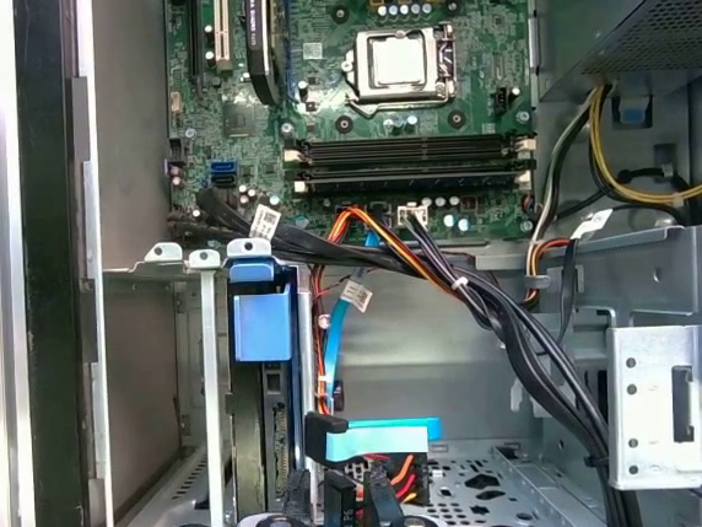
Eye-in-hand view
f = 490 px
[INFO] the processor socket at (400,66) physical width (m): 0.047
